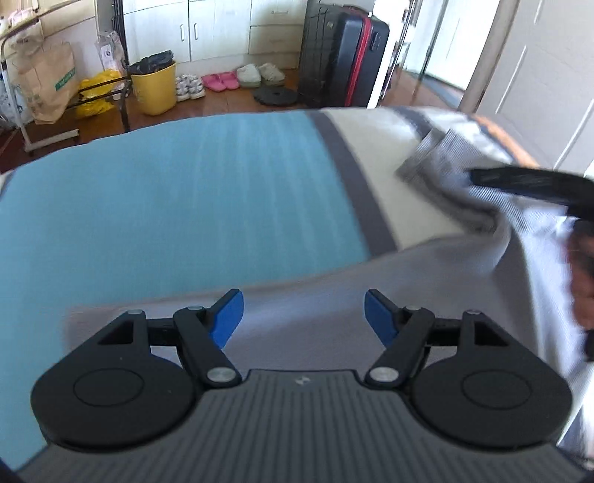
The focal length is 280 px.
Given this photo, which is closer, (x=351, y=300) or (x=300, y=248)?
(x=351, y=300)

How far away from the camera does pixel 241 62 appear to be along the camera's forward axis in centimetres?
144.5

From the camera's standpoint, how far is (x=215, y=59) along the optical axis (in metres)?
1.350

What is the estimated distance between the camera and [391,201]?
270 millimetres

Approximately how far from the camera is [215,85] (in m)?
1.327

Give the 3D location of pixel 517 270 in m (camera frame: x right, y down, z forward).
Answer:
(0.204, 0.036, 0.202)

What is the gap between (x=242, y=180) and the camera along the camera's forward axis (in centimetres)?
26.6

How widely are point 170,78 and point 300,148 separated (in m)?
1.138

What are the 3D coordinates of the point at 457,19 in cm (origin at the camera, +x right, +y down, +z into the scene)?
(144.6, -196.2, 168.4)

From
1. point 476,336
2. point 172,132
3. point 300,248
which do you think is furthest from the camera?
point 172,132

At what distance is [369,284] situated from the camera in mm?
197

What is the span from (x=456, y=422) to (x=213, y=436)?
0.166 feet

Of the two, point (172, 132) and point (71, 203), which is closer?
point (71, 203)

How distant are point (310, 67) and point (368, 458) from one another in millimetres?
1261

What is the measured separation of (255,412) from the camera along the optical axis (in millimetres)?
49

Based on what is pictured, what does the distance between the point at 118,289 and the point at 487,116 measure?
1.904 meters

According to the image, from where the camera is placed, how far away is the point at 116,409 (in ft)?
0.139
